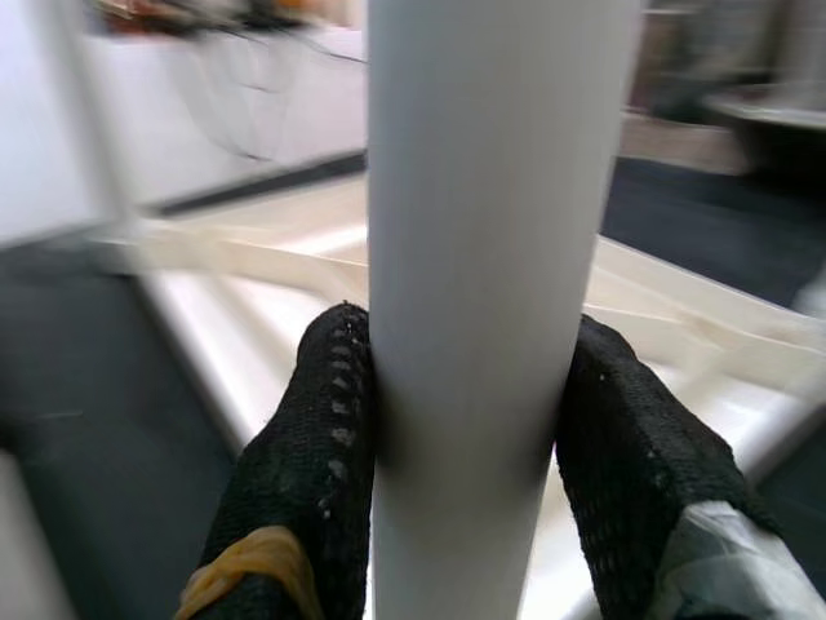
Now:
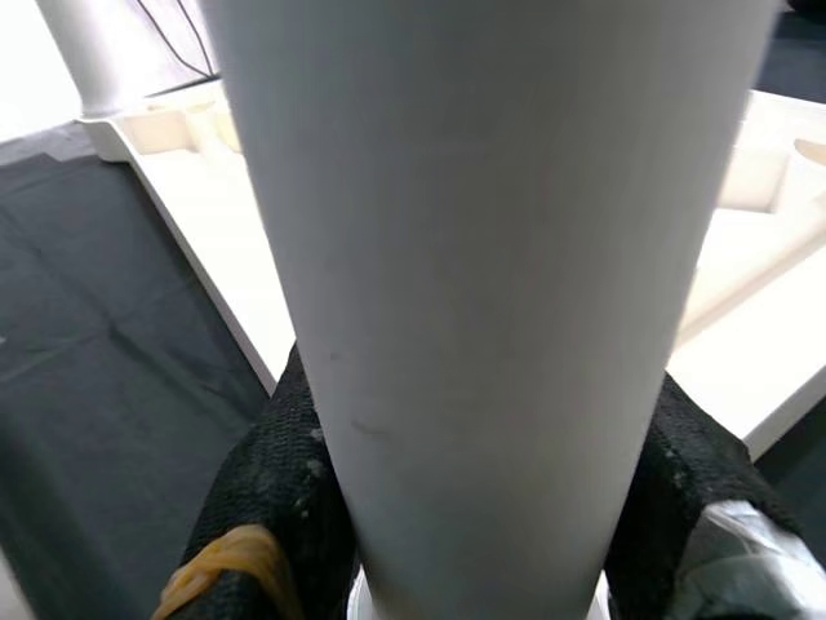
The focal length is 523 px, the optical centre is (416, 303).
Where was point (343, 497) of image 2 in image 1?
on the gripper
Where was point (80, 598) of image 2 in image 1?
out of view
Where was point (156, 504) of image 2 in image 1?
[140, 548]
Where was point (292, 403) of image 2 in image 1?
on the gripper
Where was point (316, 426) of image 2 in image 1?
on the gripper
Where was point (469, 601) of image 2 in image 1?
out of view
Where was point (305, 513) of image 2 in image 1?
on the gripper
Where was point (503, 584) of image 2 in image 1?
out of view
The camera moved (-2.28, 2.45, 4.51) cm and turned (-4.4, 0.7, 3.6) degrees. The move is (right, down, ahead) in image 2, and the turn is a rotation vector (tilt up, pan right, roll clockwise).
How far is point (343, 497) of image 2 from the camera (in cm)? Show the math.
Same point in image 1: it moves with the camera, so can't triangulate
Depth by eye ≈ 6.2 cm
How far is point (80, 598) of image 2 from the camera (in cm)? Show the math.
Same point in image 1: out of view, so can't triangulate
Depth by eye ≈ 17.6 cm
